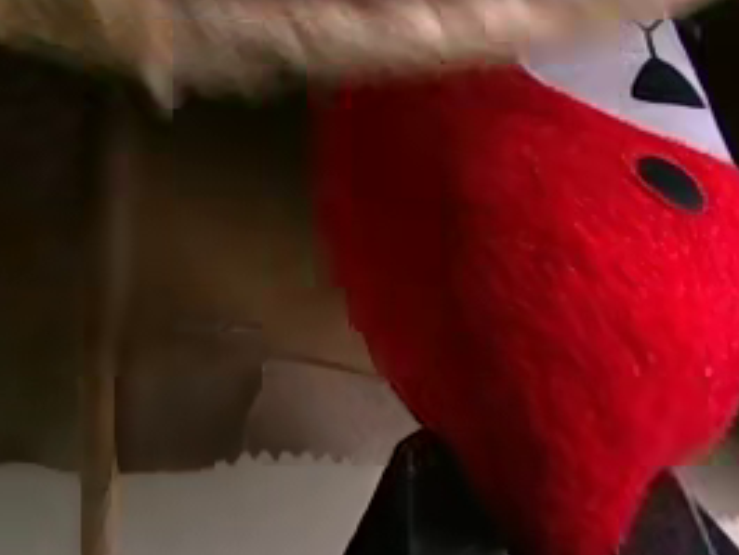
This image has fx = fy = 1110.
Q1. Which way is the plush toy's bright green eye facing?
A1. The toy's visible eye is black, not green.

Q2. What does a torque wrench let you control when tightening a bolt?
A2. How much torque is applied.

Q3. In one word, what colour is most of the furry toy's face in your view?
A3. Red

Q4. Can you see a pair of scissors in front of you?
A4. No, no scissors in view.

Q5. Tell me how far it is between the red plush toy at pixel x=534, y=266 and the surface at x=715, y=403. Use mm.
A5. 16 mm

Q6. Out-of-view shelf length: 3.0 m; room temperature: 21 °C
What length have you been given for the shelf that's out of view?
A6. The shelf's length is given as 3.0 m.

